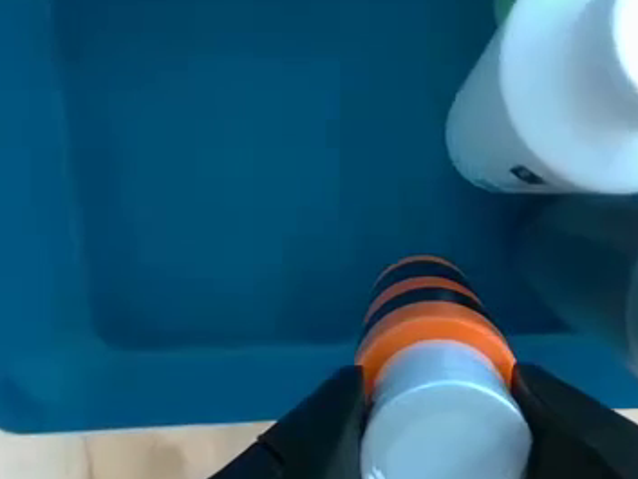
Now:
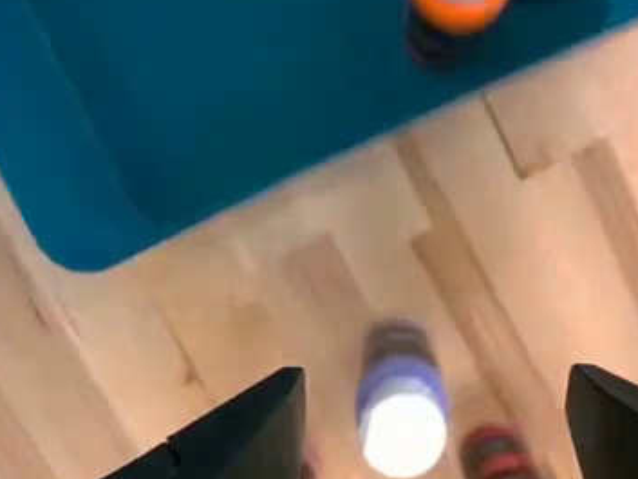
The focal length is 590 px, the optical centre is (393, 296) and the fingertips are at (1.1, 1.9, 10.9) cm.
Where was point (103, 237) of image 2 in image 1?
[50, 384]
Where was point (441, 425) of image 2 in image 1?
out of view
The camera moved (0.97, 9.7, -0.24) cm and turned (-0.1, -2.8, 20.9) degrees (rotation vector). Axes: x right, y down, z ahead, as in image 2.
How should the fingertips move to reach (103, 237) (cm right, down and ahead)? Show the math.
In image 1: (50, 384)
Lens distortion: small
Corrected for the turn = (50, 384) rotated by (0.1, 2.8, -20.9) degrees = (139, 489)
Disparity in y = 489 − 237 = 252 px
Pixels from centre = 489 − 296 = 193 px
Depth = (focal length × move down − pixels from centre × move ahead) / disparity = (590 × 9.7 − 193 × (-0.24)) / 252 = (5723 − (-46.32)) / 252 = 5769.32 / 252 = 22.9 cm
Right of the camera = (x − centre x) × depth / focal length = (103 − 393) × 22.9 / 590 = -11.3 cm
Down from the camera = (y − centre y) × depth / focal length = (237 − 296) × 22.9 / 590 = -2.3 cm
Offset = (right, down, depth) − fingertips = (-11.3, -2.3, 22.9) − (1.1, 1.9, 10.9) = (-12.4, -4.2, 12.0) cm
Between the fingers? no
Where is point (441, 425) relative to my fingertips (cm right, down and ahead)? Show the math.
In image 1: out of view, so can't triangulate
Estimated depth ≈ 18.3 cm
Right of the camera = (x − centre x) × depth / focal length = (441 − 393) × 18.3 / 590 = 1.5 cm
Down from the camera = (y − centre y) × depth / focal length = (425 − 296) × 18.3 / 590 = 4.0 cm
Offset = (right, down, depth) − fingertips = (1.5, 4.0, 18.3) − (1.1, 1.9, 10.9) = (0.4, 2.1, 7.4) cm
Between the fingers? no
